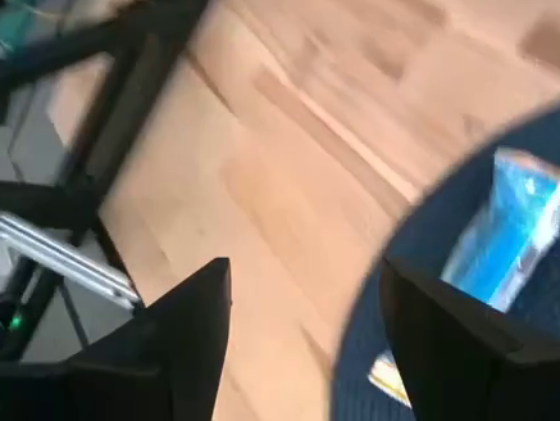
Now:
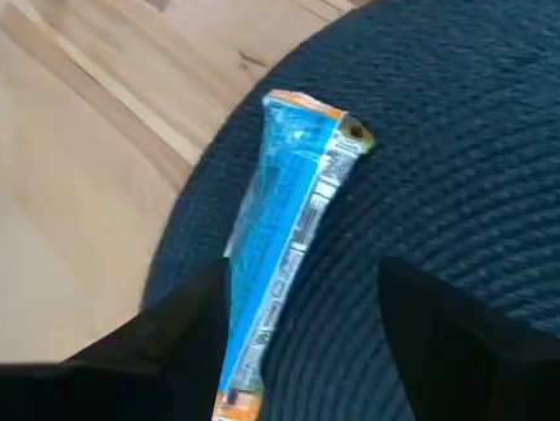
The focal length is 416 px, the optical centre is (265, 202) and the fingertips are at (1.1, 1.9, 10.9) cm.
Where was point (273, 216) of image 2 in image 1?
[498, 250]
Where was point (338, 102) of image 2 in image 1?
[557, 165]
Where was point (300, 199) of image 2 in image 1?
[523, 240]
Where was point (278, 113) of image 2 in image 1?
[507, 167]
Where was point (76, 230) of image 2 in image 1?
[299, 243]
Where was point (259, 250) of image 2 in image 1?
[483, 274]
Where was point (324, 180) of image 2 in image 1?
[545, 229]
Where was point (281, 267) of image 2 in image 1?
[503, 290]
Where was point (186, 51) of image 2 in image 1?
[414, 112]
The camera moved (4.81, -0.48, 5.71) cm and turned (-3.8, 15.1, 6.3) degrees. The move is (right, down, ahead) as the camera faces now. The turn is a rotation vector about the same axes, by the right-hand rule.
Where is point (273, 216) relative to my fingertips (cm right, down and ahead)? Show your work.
In image 1: (498, 250)
Lens distortion: small
With the camera's turn undone = (498, 250) rotated by (3.8, -15.1, -6.3) degrees = (371, 201)
Disparity in x = 371 - 273 = 98 px
Pixels from centre = 371 - 265 = 106 px
Depth = (focal length * move right - pixels from centre * move ahead) / disparity = (416 * 4.81 - 106 * 5.71) / 98 = (2000.96 - 605.26) / 98 = 1395.7 / 98 = 14.2 cm
Right of the camera = (x - centre x) * depth / focal length = (273 - 265) * 14.2 / 416 = 0.3 cm
Down from the camera = (y - centre y) * depth / focal length = (216 - 202) * 14.2 / 416 = 0.5 cm
From the fingertips = (right, down, depth) - fingertips = (0.3, 0.5, 14.2) - (1.1, 1.9, 10.9) = (-0.8, -1.4, 3.3) cm
If I closed now, would that point be between the fingertips? no
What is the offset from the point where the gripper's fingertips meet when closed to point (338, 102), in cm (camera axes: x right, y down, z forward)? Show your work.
In image 1: (557, 165)
Lens distortion: small
With the camera's turn undone = (557, 165) rotated by (3.8, -15.1, -6.3) degrees = (412, 121)
Disparity in x = 412 - 338 = 74 px
Pixels from centre = 412 - 265 = 147 px
Depth = (focal length * move right - pixels from centre * move ahead) / disparity = (416 * 4.81 - 147 * 5.71) / 74 = (2000.96 - 839.37) / 74 = 1161.59 / 74 = 15.7 cm
Right of the camera = (x - centre x) * depth / focal length = (338 - 265) * 15.7 / 416 = 2.8 cm
Down from the camera = (y - centre y) * depth / focal length = (102 - 202) * 15.7 / 416 = -3.8 cm
From the fingertips = (right, down, depth) - fingertips = (2.8, -3.8, 15.7) - (1.1, 1.9, 10.9) = (1.7, -5.7, 4.8) cm
If I closed now, would that point be between the fingertips? no
